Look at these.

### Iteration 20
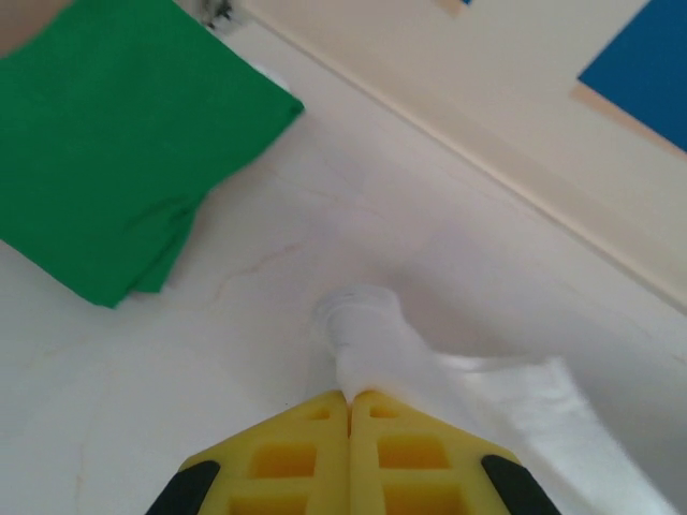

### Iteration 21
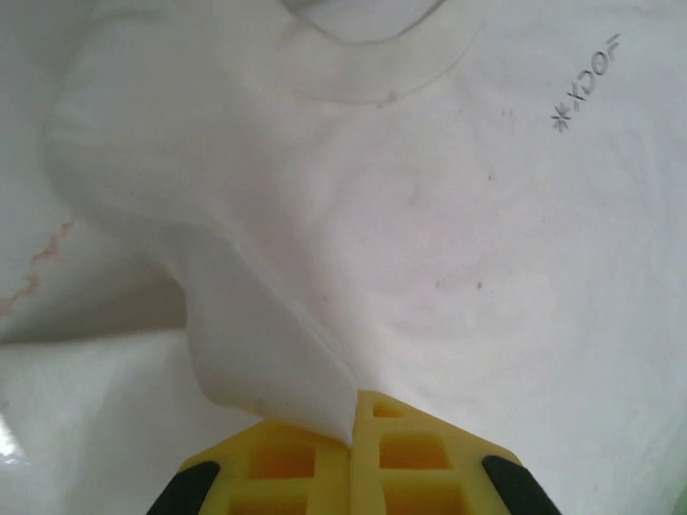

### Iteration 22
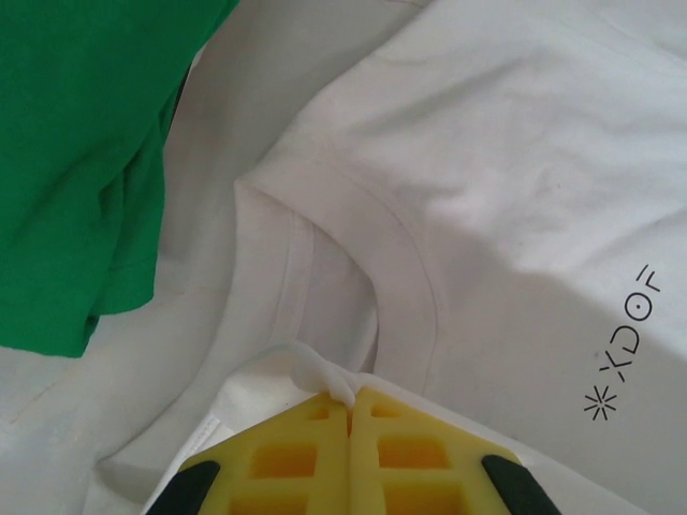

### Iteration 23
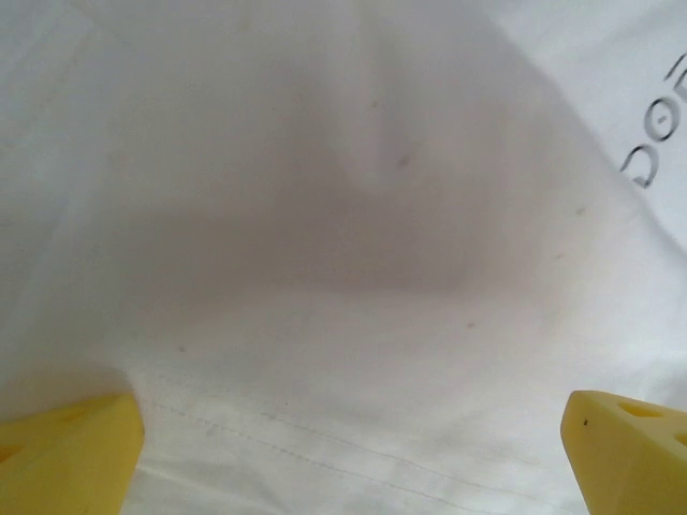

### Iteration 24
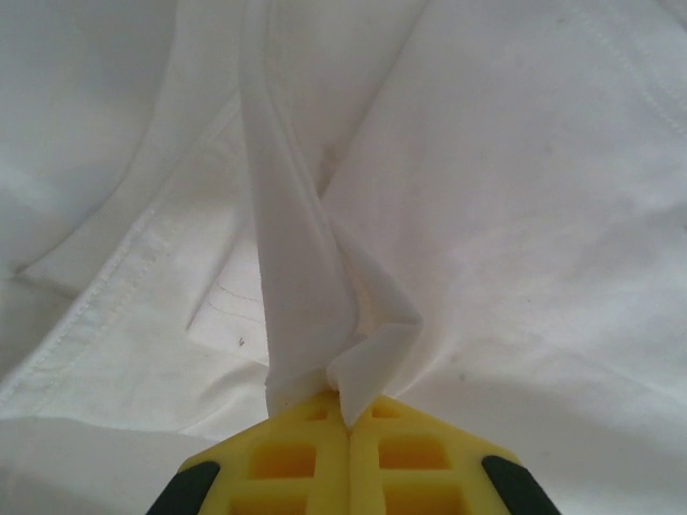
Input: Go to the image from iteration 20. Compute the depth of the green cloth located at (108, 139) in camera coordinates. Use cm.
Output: 26.8 centimetres.
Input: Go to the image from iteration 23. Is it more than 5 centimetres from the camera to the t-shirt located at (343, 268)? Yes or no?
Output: Yes.
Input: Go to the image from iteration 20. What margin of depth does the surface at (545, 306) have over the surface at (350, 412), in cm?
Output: 33.8 centimetres.
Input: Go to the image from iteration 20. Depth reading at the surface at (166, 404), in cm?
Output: 27.1 centimetres.
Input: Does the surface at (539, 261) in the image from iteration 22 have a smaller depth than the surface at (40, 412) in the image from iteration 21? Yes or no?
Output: No.
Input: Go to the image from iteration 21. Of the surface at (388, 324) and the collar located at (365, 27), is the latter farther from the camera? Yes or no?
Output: No.
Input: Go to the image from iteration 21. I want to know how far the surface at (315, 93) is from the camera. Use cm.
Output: 18.2 centimetres.
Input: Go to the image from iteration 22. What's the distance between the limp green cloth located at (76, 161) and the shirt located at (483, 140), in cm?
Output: 16.3 centimetres.
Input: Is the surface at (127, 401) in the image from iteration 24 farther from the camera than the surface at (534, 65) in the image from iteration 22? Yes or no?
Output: No.
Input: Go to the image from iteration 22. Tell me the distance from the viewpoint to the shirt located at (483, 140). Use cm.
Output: 19.6 centimetres.
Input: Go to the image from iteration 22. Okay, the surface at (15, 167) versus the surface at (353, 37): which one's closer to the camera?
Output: The surface at (15, 167).
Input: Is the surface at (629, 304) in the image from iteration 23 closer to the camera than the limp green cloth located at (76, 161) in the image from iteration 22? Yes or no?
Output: No.
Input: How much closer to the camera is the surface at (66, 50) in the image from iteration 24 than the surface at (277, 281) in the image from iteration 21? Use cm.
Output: 6.4 centimetres.
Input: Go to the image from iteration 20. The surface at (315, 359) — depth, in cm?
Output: 31.7 centimetres.
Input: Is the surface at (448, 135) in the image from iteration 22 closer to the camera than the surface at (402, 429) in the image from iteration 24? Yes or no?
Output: No.
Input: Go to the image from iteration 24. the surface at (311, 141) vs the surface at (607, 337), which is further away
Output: The surface at (607, 337).
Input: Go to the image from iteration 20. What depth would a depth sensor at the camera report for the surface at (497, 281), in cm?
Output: 41.4 centimetres.
